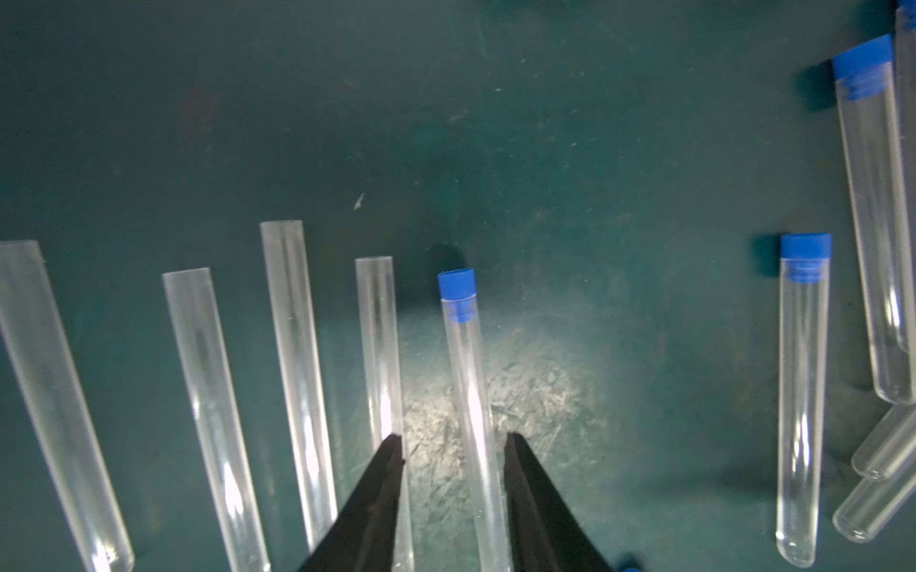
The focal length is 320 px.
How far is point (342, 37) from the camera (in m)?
0.129
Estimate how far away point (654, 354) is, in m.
0.151
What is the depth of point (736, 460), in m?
0.159
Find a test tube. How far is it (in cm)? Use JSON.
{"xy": [189, 284], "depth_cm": 13.6}
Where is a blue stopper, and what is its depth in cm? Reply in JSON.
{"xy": [803, 249], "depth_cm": 14.4}
